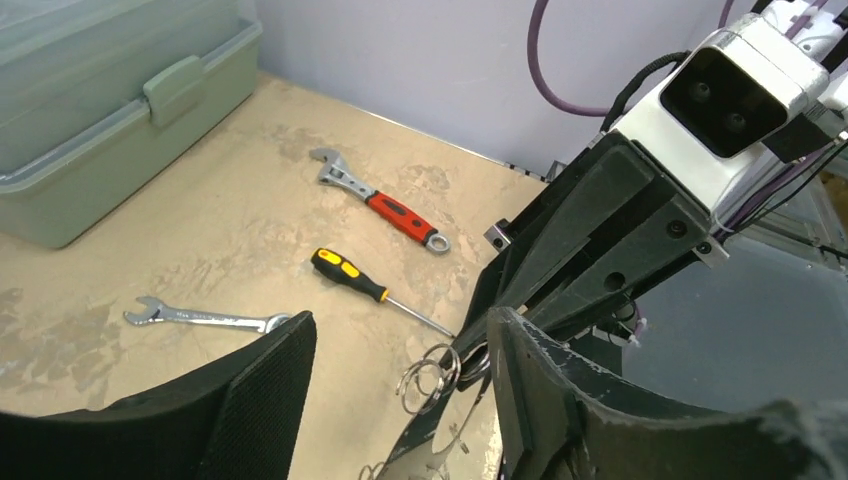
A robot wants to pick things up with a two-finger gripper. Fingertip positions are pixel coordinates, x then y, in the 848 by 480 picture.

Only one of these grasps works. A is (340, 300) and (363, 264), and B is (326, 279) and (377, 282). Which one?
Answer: A

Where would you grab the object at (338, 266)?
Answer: [[330, 300], [361, 260]]

